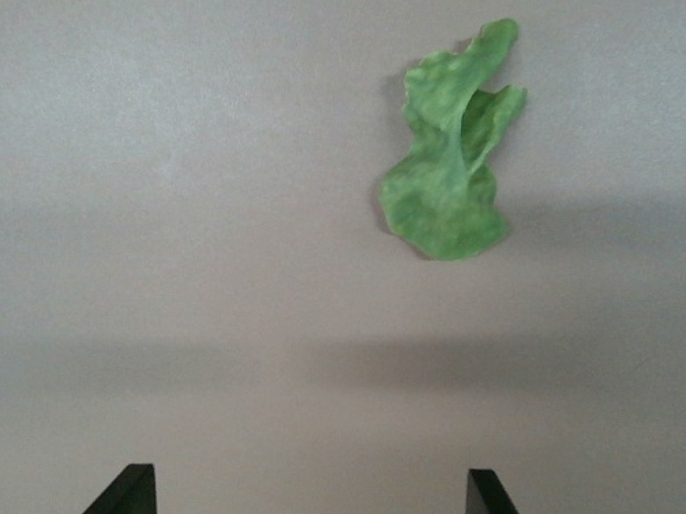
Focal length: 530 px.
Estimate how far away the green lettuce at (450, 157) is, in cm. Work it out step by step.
Actual size: about 11.1 cm
Edges: (437, 259), (465, 49)
Apparent size = sqrt((465 - 437)^2 + (259 - 49)^2) = 212 px
Depth = focal length * actual size / apparent size = 530 * 11.1 / 212 = 27.8 cm
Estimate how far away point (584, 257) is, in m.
0.314
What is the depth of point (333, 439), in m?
0.348
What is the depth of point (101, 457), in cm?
35.5
